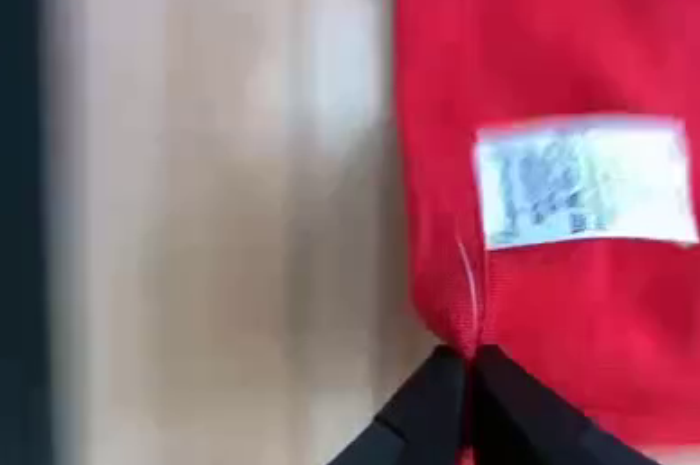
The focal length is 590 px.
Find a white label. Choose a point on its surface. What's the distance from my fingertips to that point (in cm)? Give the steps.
Where the fingertips would meet: pixel (482, 381), depth ≈ 10.9 cm
White label: pixel (583, 179), depth ≈ 12.7 cm
Ahead = object depth − fingertip depth = 12.7 − 10.9 = 1.8 cm
Right of the fingertips ≈ 2.4 cm
Down from the fingertips ≈ -4.1 cm
Distance = √(ahead² + right² + down²) = √(1.8² + 2.4² + (-4.1)²) = 5.1 cm
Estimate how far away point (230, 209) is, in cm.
12.5
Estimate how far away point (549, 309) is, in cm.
12.8
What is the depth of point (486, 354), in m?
0.100
